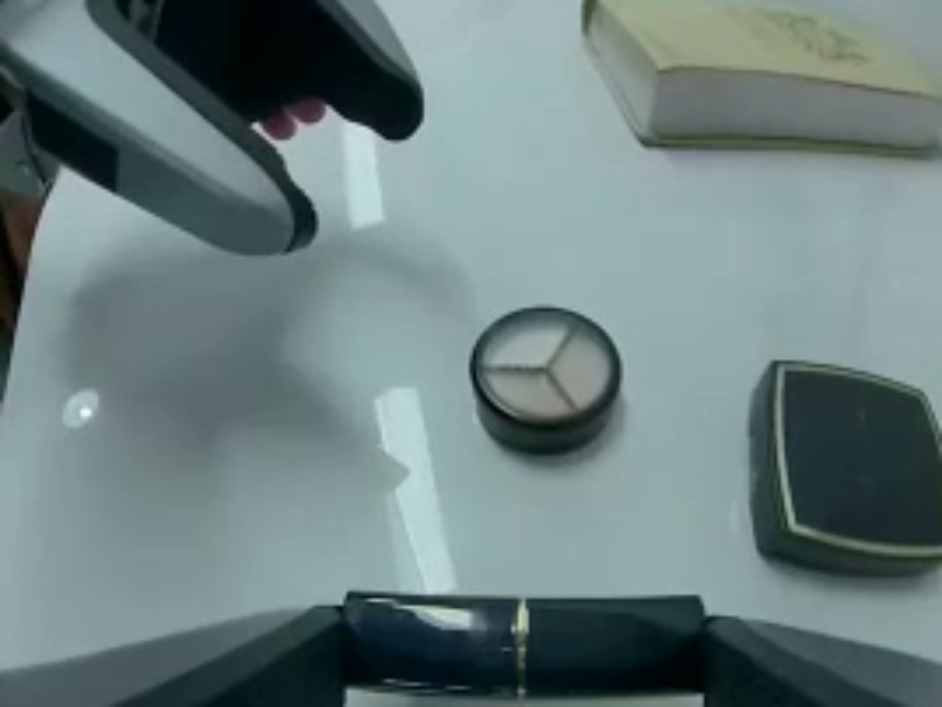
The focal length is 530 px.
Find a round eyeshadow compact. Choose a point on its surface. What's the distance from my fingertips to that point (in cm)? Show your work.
Where the fingertips would meet: at (495, 619), depth ≈ 10.7 cm
Round eyeshadow compact: at (548, 376), depth ≈ 16.8 cm
Ahead = object depth - fingertip depth = 16.8 - 10.7 = 6.1 cm
Right of the fingertips ≈ 1.3 cm
Down from the fingertips ≈ -5.2 cm
Total distance = sqrt(ahead^2 + right^2 + down^2) = sqrt(6.1^2 + 1.3^2 + (-5.2)^2) = 8.1 cm
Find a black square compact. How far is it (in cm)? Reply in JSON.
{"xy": [856, 460], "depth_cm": 15.2}
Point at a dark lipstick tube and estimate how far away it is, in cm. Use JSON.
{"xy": [523, 642], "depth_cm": 9.7}
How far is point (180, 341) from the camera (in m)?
0.19
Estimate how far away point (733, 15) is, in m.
0.30
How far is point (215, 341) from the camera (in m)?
0.19
